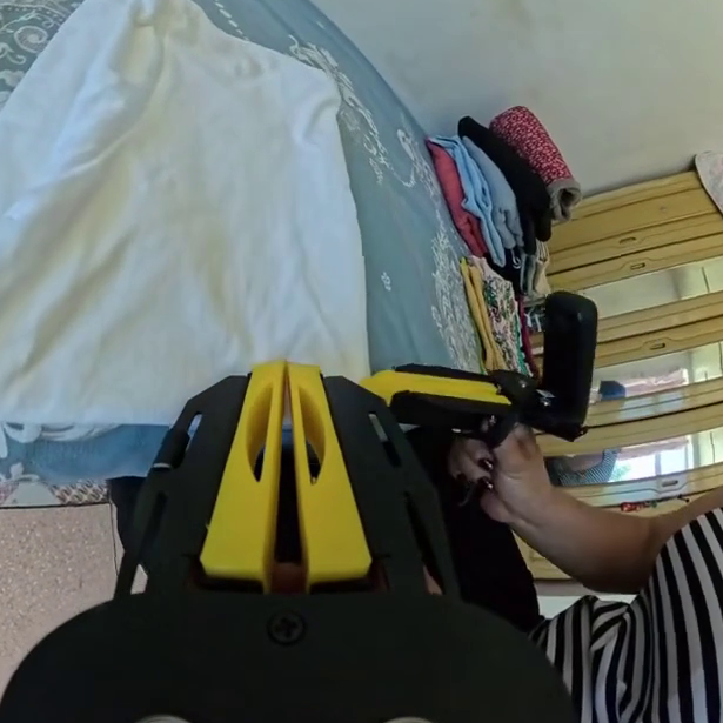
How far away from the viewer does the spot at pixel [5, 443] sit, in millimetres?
Approximately 84 mm.
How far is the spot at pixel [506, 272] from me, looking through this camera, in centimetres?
Approximately 124.7 cm.
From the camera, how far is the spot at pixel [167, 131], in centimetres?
Approximately 15.1 cm.
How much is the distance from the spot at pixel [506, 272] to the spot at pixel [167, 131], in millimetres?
Approximately 1312 mm.
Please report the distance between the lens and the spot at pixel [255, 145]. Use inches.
Approximately 9.4 in.
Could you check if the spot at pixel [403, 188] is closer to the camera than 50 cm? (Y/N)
N.
